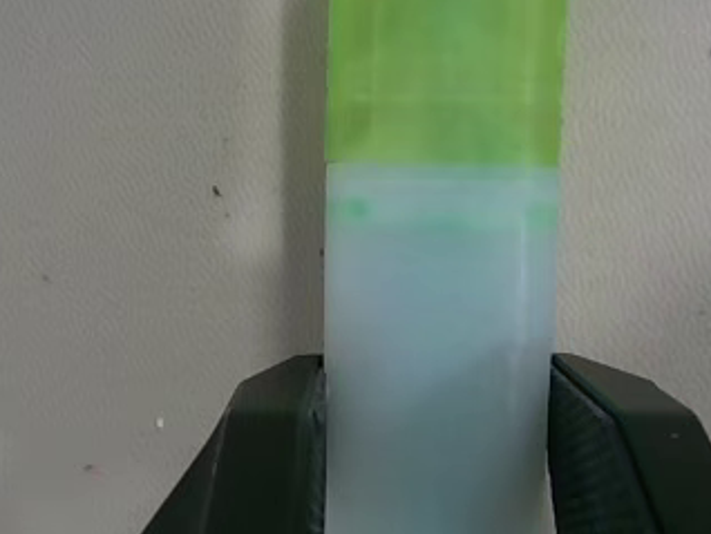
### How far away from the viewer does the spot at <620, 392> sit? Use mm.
87 mm

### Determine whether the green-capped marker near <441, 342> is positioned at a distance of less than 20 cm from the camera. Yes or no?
yes

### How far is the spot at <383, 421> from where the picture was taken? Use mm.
95 mm

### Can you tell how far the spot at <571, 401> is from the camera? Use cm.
8.9 cm

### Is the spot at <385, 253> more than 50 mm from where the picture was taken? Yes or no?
yes

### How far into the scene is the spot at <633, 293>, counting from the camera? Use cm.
10.0 cm

